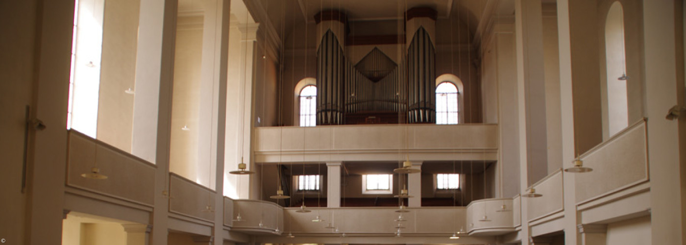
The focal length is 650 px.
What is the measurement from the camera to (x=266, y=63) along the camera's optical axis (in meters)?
25.4

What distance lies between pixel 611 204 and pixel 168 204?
961 cm

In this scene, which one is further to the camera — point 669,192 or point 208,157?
point 208,157

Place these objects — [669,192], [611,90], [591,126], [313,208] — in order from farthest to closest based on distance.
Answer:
1. [313,208]
2. [611,90]
3. [591,126]
4. [669,192]

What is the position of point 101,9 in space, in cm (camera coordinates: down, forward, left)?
(-311, 1788, 665)

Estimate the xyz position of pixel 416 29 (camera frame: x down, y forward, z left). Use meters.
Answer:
(-3.63, 25.34, -2.88)

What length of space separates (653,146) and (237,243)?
48.4ft

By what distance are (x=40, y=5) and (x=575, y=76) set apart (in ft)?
35.1

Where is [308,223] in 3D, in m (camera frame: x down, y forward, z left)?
(3.56, 22.97, 1.22)

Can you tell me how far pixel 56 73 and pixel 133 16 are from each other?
8917mm

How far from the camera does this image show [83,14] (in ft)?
56.9

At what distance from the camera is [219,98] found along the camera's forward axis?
18.7 meters

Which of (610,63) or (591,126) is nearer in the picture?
(591,126)

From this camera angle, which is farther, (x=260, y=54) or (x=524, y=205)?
(x=260, y=54)

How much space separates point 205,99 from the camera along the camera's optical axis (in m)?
18.6

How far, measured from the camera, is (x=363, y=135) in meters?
23.5

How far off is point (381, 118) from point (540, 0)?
9149mm

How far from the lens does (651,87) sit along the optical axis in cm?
1004

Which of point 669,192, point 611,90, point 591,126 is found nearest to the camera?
point 669,192

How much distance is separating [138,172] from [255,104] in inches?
398

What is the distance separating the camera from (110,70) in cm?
1812

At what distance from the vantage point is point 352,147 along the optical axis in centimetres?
2342

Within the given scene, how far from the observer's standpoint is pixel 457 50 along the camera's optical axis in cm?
2728
